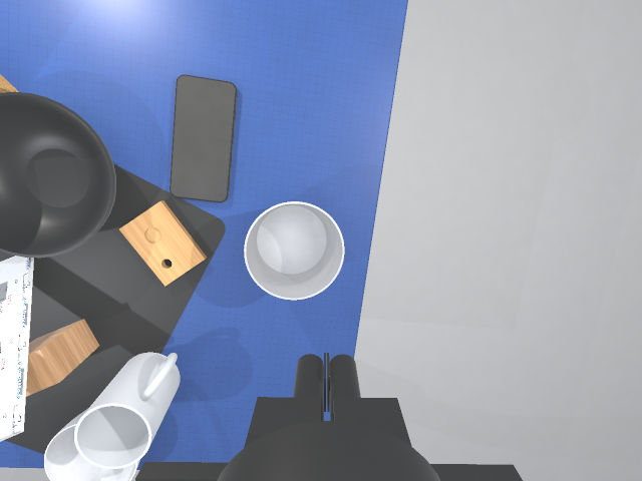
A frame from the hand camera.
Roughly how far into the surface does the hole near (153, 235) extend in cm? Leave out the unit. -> 0.3
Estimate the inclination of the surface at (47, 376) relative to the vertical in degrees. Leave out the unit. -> 90
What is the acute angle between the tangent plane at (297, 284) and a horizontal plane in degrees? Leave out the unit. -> 85
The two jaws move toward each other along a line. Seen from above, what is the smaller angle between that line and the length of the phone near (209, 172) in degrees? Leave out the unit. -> 83
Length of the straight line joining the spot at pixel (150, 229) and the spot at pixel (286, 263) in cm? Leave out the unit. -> 17.5
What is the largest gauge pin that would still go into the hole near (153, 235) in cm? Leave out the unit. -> 2.0
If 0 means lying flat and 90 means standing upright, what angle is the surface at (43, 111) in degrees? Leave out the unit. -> 57
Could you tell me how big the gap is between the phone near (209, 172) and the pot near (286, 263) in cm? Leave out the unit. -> 5.0
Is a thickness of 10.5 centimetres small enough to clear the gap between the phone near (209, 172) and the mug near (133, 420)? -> Yes
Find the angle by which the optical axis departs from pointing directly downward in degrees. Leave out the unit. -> 12
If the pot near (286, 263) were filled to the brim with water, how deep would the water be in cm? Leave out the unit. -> 8.0
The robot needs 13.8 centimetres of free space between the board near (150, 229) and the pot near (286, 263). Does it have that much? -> No
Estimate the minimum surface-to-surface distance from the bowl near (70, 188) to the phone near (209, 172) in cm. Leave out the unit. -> 5.8
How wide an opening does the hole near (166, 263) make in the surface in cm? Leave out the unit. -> 1.3
